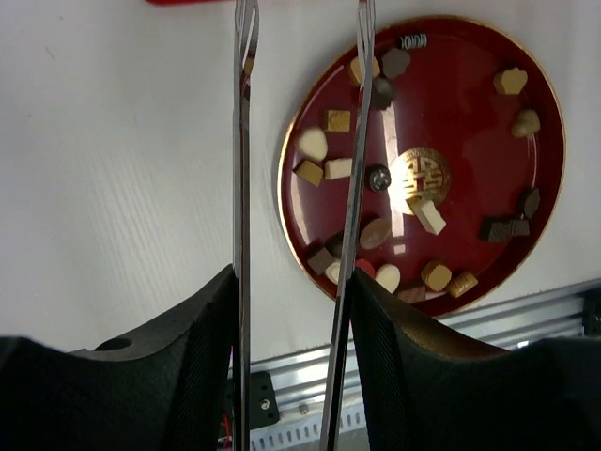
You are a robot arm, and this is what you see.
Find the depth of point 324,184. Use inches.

14.5 in

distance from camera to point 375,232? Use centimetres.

37.3 cm

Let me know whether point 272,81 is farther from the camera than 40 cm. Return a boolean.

False

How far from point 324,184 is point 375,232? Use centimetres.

7.0 cm

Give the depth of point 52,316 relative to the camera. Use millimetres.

362 mm

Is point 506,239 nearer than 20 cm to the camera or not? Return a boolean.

False

